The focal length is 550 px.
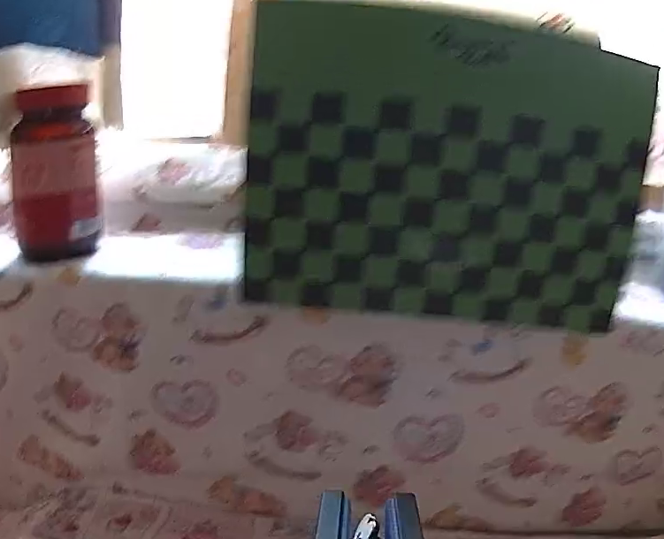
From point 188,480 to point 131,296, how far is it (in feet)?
0.37

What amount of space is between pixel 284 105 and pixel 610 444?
0.814 ft

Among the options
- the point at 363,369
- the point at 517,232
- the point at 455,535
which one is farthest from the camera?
the point at 455,535

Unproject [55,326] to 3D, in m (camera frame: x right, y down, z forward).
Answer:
(-0.150, 0.025, 0.266)

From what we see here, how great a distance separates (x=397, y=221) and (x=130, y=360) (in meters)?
0.16

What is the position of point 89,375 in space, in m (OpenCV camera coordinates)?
(-0.134, 0.053, 0.274)

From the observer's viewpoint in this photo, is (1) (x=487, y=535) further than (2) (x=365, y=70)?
Yes

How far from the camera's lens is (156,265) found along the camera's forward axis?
0.909 ft

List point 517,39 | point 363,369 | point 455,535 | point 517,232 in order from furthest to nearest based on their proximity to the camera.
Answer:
1. point 455,535
2. point 363,369
3. point 517,232
4. point 517,39

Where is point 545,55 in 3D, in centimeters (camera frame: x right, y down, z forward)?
(8.2, -8.8, 19.3)

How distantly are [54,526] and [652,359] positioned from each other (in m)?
0.35

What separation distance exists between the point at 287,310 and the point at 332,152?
8.2cm

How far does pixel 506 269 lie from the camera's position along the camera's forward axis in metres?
0.22

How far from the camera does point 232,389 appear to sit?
0.27 meters

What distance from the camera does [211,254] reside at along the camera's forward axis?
0.29 metres

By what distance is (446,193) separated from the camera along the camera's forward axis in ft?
0.70

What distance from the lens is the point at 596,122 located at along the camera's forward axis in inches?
7.88

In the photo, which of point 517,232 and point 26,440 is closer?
point 517,232

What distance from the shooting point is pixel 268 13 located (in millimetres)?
196

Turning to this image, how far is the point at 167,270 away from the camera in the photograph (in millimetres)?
269

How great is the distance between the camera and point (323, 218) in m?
0.22

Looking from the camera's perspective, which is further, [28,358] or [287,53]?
[28,358]

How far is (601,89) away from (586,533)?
266 millimetres
